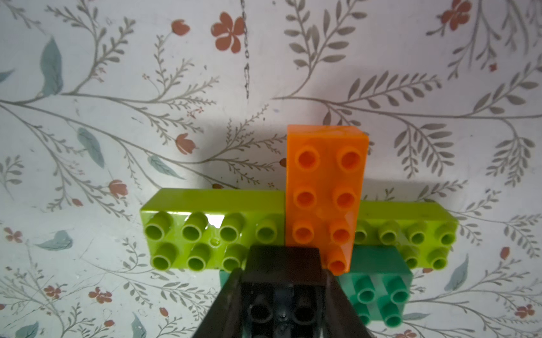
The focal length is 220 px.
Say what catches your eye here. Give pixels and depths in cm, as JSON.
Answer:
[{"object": "black square brick", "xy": [282, 262], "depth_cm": 9.1}]

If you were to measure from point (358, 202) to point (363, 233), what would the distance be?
0.028 meters

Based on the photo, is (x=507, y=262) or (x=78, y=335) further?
(x=78, y=335)

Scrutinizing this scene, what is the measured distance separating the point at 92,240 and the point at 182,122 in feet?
0.355

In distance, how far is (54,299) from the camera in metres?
0.181

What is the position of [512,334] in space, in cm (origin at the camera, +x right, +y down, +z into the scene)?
(20.0, 12.9, 17.2)

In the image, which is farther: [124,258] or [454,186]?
[124,258]

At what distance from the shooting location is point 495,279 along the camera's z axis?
0.496 ft

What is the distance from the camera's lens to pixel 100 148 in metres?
0.131

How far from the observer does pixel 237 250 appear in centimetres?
10.5

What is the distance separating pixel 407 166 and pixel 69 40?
7.52 inches

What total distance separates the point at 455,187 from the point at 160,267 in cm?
17.2

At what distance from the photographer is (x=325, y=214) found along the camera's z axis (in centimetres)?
9.4

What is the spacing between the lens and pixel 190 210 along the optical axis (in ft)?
0.338

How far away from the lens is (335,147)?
0.279 ft

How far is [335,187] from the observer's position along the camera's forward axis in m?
0.090

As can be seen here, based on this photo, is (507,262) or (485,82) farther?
(507,262)

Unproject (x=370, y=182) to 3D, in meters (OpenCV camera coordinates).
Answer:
(0.061, 0.008, 0.128)
